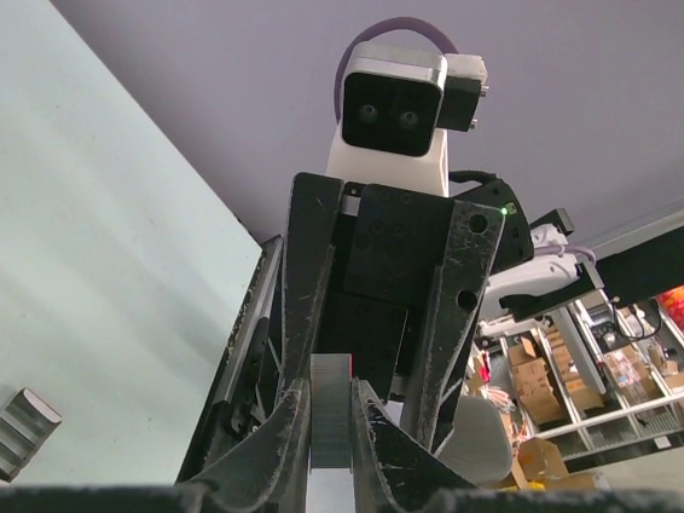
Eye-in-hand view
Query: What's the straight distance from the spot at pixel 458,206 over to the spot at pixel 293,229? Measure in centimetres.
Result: That's roughly 6.5 centimetres.
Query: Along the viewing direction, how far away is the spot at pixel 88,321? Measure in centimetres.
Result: Maybe 42.3 centimetres.
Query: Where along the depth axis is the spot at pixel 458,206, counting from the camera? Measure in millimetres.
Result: It's about 185 millimetres away.
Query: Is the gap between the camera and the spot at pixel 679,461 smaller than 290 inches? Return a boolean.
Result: true
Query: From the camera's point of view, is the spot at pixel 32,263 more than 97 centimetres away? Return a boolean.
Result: false
